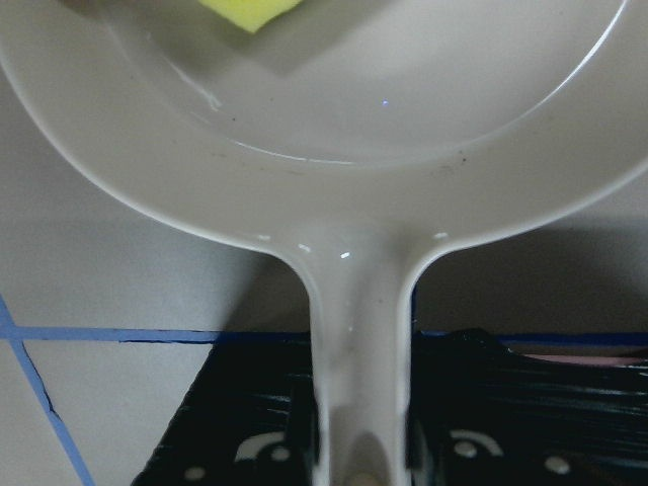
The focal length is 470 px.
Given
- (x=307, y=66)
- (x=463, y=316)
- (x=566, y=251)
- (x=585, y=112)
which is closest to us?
(x=585, y=112)

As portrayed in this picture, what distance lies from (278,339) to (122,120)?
14.8 centimetres

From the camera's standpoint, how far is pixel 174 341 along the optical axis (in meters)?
0.277

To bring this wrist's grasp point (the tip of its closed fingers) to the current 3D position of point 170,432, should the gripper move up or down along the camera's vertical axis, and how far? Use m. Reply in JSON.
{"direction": "down", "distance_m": 0.029}

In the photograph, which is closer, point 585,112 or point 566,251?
point 585,112

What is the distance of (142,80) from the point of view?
0.184m

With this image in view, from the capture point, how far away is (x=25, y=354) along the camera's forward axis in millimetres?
293

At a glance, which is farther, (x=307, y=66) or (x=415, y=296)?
(x=415, y=296)

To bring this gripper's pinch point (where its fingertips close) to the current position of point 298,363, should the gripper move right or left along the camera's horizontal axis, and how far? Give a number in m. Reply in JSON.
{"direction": "left", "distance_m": 0.026}

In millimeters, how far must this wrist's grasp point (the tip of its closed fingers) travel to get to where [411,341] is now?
102

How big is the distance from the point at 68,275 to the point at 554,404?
0.257 metres

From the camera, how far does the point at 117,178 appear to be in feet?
0.487

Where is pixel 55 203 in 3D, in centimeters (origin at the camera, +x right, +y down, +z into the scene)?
(-13.6, -2.1, 23.7)

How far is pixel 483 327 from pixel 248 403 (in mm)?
130

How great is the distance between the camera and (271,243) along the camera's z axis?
0.480 feet

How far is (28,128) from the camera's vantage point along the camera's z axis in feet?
0.713

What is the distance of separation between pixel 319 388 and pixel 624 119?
5.15 inches

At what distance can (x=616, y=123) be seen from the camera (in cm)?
15.5

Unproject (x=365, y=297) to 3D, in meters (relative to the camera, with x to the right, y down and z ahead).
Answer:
(0.012, 0.016, 0.142)

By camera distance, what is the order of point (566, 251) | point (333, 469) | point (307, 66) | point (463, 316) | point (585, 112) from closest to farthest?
point (333, 469), point (585, 112), point (307, 66), point (566, 251), point (463, 316)

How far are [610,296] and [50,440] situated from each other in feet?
1.228

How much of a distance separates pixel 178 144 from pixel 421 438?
0.133m

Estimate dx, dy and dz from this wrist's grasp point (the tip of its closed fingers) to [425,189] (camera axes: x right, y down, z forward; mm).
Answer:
(23, -77, 5)

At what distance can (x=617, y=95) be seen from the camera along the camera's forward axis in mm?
160

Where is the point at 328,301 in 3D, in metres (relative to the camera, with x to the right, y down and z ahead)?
(0.001, 0.017, 0.143)

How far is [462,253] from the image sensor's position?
0.771 ft

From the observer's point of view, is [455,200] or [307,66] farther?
[307,66]
